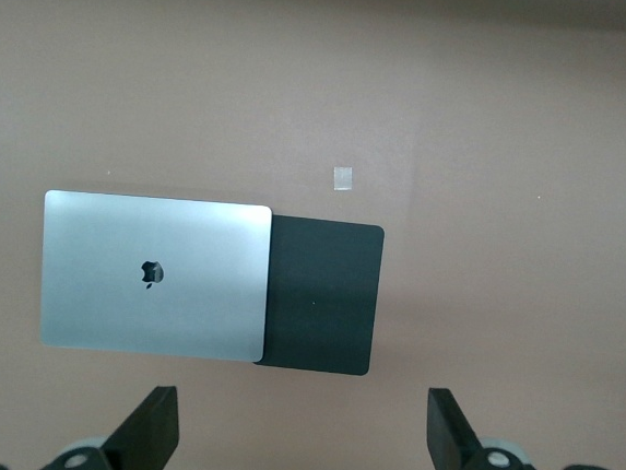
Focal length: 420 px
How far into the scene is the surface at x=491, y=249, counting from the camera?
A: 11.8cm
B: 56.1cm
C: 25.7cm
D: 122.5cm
B

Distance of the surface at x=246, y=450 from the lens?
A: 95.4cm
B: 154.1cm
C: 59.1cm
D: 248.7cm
C

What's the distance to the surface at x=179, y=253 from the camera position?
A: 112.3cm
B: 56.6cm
B

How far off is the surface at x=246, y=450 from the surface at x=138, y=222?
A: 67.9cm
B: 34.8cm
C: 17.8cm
B

